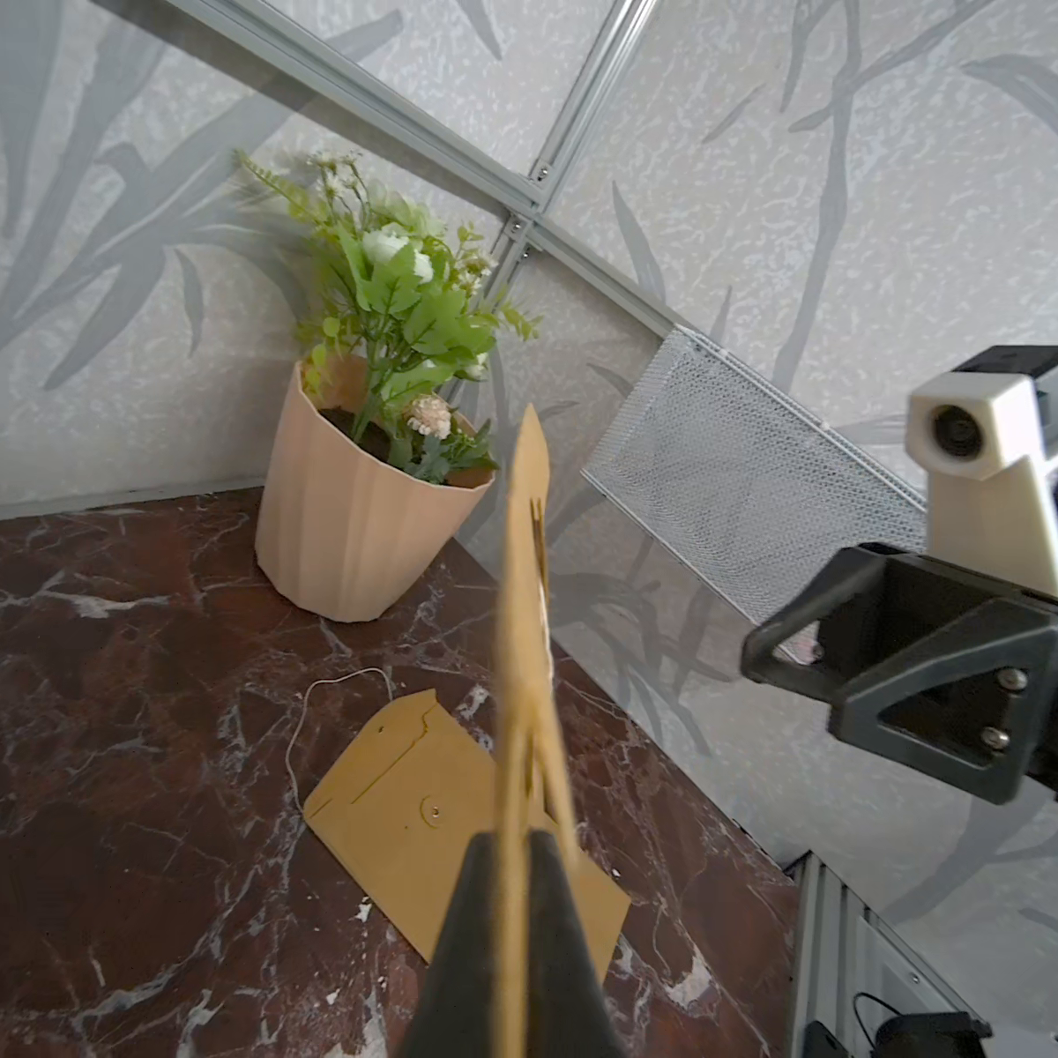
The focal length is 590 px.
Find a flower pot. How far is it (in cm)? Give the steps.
Pixel: (354, 526)
Edges: (268, 469), (431, 559)
Size in the image = √((431 − 268)² + (559 − 469)²) = 186 px
Physical size ≈ 16.3 cm
Depth = focal length × physical size ÷ size in the image = 590 × 16.3 ÷ 186 = 51.7 cm
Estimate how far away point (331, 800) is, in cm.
44.1
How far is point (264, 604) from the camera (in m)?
0.549
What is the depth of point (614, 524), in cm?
78.5
